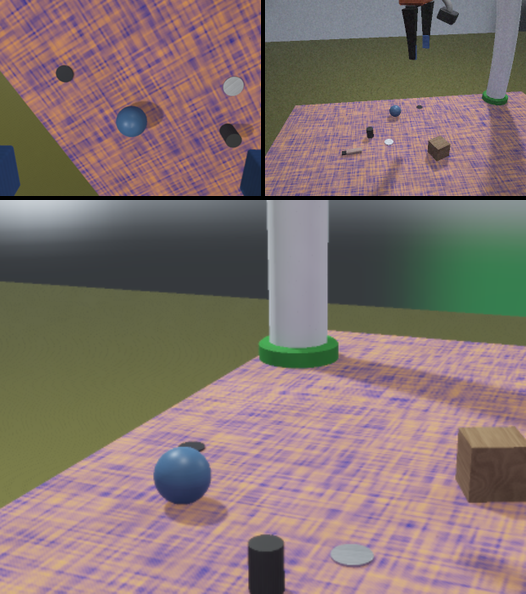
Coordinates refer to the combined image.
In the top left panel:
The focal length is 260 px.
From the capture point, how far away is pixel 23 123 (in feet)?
4.17

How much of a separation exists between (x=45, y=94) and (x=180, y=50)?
18.3cm

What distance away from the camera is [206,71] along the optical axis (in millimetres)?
327

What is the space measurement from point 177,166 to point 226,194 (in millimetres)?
91

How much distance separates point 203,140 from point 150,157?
7.8 cm

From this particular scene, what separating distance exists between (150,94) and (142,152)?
0.09 metres

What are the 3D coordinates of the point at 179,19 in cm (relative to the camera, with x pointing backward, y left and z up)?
(-30.7, -5.7, 9.2)

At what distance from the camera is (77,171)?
4.446ft

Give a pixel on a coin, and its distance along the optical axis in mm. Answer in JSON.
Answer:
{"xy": [64, 73], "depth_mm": 334}

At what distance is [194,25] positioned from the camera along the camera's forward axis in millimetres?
308

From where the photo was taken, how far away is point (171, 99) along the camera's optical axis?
0.34 metres

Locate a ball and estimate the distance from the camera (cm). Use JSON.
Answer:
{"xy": [131, 121], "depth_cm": 31.4}

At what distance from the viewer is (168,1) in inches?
11.82

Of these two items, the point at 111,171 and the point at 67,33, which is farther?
the point at 111,171

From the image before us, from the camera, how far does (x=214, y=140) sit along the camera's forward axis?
14.20 inches

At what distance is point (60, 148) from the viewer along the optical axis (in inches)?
51.63

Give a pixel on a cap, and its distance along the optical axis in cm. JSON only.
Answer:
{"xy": [230, 135], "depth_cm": 32.4}

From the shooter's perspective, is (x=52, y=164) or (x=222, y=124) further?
(x=52, y=164)

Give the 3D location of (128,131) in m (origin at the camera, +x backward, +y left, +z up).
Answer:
(-0.317, 0.002, -0.040)

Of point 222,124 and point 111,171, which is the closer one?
point 222,124
